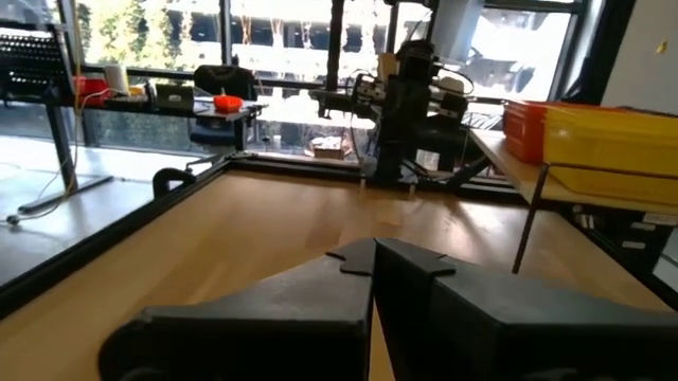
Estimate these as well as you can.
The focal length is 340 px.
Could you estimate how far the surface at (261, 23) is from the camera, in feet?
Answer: 10.3
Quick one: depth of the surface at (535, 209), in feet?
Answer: 1.1
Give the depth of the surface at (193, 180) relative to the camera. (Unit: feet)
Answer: 2.2
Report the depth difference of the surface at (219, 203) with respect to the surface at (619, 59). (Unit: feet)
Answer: -6.4
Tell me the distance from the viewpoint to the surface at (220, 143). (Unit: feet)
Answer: 11.0
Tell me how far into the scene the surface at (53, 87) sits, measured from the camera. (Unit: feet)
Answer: 6.9
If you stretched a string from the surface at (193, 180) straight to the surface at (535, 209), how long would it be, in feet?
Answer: 1.9
